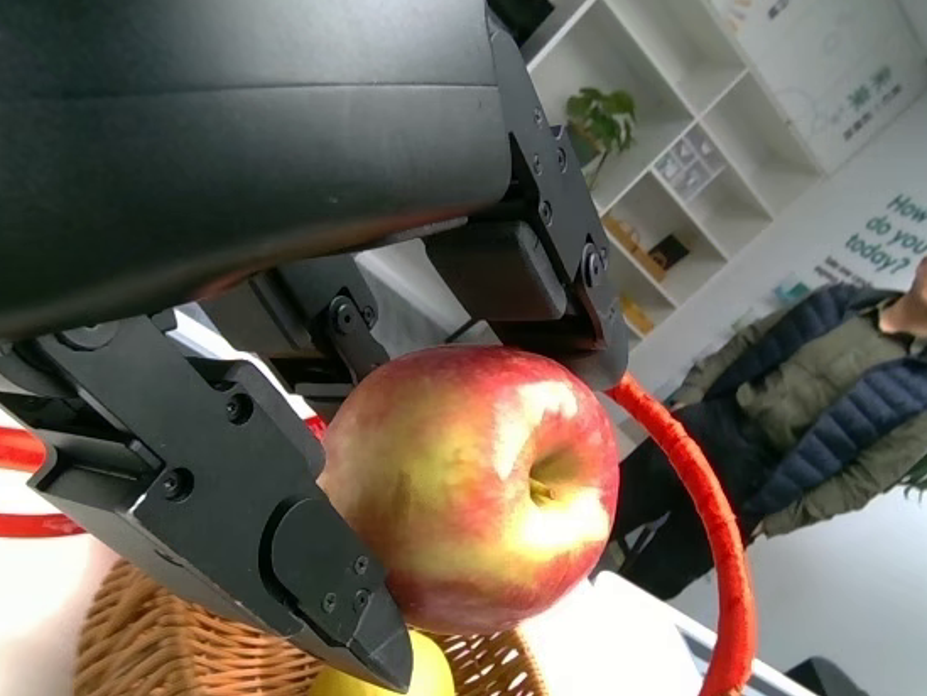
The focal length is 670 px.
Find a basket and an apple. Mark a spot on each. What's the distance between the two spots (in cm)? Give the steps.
Basket: pixel (189, 695), depth ≈ 18.0 cm
Apple: pixel (470, 470), depth ≈ 12.6 cm
Gap in the image plane ≈ 10.4 cm
Depth gap = 18.0 − 12.6 = 5.4 cm
Straight-line distance = √(gap in the image plane² + depth gap²) = √(10.4² + 5.4²) = 11.7 cm
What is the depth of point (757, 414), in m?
1.776
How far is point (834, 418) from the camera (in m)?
1.663
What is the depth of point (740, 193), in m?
3.932
